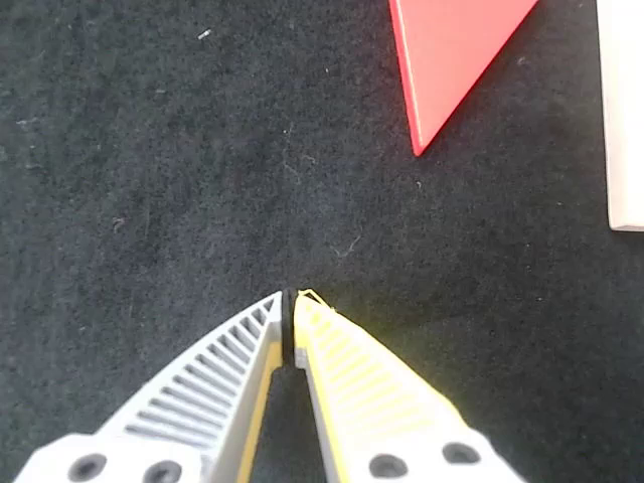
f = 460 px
Find the distance between pixel x=121, y=127 and the camera. No need to be exact. Use a full sentence.

In camera coordinates, pixel x=121, y=127 has a depth of 6 inches.

Pixel x=527, y=346 to pixel x=135, y=122, how far? No need to be exact. Use a full sentence.

Measured in 3D, the distance from pixel x=527, y=346 to pixel x=135, y=122 is 5 inches.

Depth reading at pixel x=484, y=43? No need to be exact. Use a full sentence.

Seen from the camera, pixel x=484, y=43 lies at a depth of 6 inches.

Estimate depth: pixel x=620, y=432. No need to be exact. Use a full sentence.

From the viewpoint of this photo, pixel x=620, y=432 is 5 inches away.

Tell me the distance from the viewpoint to pixel x=81, y=412. No need to be exact. Use a full sentence.

Looking through the camera, pixel x=81, y=412 is about 5 inches away.

